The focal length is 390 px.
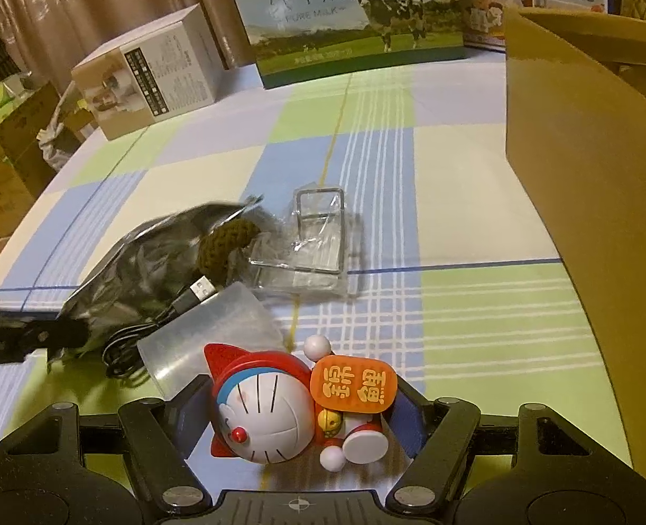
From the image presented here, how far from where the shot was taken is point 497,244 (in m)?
0.240

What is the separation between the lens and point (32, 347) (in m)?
0.146

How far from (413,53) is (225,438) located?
0.487 meters

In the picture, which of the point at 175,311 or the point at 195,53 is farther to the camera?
the point at 195,53

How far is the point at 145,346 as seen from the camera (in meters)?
0.196

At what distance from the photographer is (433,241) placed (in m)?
0.252

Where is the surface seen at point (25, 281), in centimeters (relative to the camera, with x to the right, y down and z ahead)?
(-31.2, 1.4, 33.3)

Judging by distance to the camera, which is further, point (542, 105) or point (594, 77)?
point (542, 105)

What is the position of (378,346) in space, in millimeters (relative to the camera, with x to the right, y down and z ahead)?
(30, 45, 209)

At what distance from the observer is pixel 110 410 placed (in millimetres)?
211

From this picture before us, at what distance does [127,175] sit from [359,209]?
0.292m

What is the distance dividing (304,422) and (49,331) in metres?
0.133

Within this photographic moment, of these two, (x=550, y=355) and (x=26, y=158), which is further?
(x=26, y=158)

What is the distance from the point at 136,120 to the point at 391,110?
1.168 feet

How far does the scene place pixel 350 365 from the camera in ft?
0.396

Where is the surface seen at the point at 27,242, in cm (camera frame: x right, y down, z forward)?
(-35.4, -3.0, 38.3)

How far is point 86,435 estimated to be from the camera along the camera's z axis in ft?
0.247

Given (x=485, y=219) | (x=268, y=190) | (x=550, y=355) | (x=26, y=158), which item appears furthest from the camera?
(x=26, y=158)

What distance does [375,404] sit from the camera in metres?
0.116

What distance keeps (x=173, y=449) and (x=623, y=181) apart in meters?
0.183

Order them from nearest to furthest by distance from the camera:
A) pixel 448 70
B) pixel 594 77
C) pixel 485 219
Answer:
pixel 594 77
pixel 485 219
pixel 448 70

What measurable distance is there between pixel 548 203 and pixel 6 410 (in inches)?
16.64

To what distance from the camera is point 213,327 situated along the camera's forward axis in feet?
0.662
